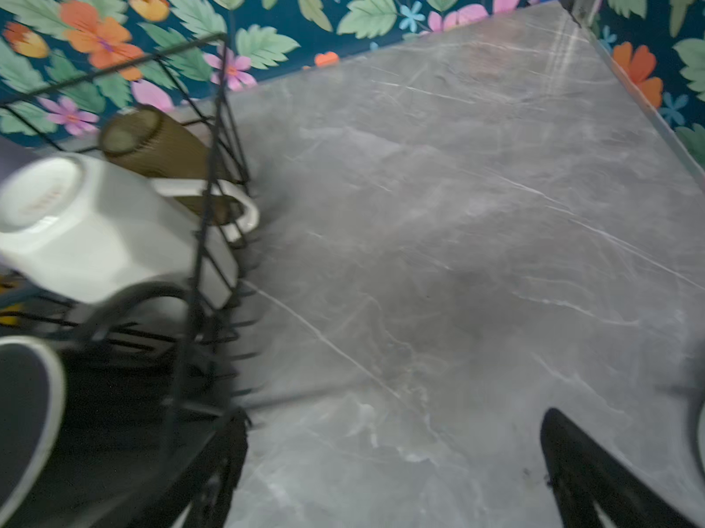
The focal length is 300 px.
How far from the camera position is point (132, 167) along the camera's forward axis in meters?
0.234

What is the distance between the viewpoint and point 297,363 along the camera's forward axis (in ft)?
0.794

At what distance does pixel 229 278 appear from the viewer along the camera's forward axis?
0.821ft

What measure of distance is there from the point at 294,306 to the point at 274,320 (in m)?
0.019

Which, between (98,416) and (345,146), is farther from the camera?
(345,146)

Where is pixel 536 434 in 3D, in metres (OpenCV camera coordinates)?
(0.118, 0.102, 0.178)

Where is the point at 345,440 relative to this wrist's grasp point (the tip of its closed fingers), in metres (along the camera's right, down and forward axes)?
(-0.015, 0.067, 0.116)

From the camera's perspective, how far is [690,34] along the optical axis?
0.237m

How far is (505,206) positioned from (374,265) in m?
0.124

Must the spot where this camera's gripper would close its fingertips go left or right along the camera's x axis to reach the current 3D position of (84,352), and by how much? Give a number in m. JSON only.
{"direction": "left", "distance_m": 0.136}

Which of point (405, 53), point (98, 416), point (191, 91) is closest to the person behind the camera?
point (98, 416)

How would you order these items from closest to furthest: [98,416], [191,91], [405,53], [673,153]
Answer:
[98,416], [673,153], [405,53], [191,91]

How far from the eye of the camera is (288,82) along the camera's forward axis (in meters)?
0.395

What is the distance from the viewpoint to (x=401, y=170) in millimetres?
288

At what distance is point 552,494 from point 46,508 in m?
0.239

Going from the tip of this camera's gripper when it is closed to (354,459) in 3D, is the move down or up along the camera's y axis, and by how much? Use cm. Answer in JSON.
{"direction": "down", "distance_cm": 7.6}

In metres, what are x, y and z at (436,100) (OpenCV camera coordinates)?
(0.094, -0.171, 0.314)

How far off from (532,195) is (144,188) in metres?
0.283

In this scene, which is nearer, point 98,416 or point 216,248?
point 98,416

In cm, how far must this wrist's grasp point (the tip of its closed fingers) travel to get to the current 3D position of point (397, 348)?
13.2

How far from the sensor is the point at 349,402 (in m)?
0.220

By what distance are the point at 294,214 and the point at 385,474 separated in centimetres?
21.9

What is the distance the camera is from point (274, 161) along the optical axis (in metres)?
0.341

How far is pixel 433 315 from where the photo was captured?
225mm

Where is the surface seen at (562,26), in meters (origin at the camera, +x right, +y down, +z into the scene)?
(0.245, -0.262, 0.310)

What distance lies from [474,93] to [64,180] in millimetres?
338

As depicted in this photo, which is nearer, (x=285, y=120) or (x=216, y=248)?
(x=216, y=248)
